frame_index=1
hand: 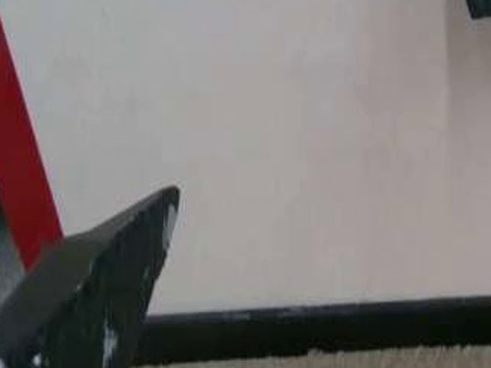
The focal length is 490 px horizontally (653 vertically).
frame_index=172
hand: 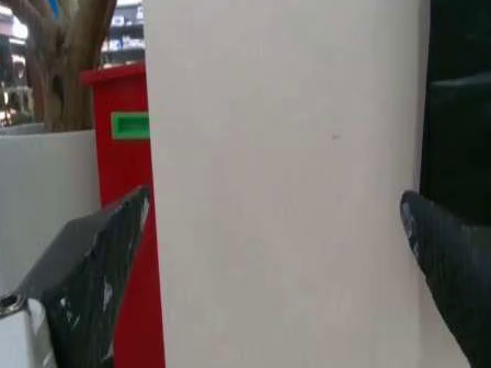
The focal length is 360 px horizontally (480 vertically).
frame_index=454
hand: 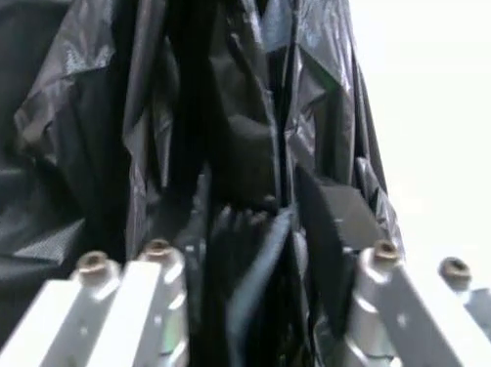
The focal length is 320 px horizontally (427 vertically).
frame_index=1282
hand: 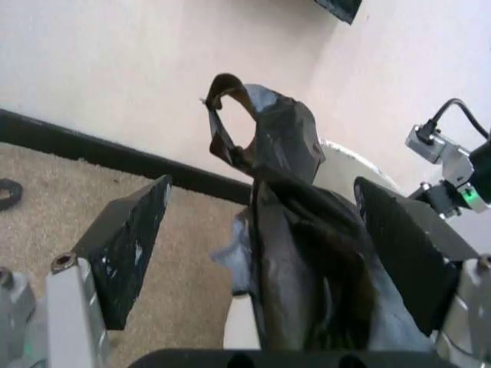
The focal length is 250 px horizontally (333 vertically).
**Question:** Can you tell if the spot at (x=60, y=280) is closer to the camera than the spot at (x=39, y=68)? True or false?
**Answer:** True

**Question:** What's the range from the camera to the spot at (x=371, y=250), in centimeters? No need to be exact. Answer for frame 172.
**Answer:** 53 cm

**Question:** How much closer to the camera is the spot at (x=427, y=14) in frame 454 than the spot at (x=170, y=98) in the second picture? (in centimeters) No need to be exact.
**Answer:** 21 cm

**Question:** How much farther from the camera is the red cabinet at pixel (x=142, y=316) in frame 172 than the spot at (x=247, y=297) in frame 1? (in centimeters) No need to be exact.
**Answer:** 19 cm

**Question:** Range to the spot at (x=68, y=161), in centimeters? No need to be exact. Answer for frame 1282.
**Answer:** 52 cm

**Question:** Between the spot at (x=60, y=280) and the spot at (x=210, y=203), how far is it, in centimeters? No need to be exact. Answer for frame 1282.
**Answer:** 58 cm

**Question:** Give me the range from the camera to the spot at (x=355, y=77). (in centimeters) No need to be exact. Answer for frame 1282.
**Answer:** 61 cm

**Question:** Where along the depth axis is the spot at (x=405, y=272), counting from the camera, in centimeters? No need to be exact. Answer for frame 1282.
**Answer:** 10 cm

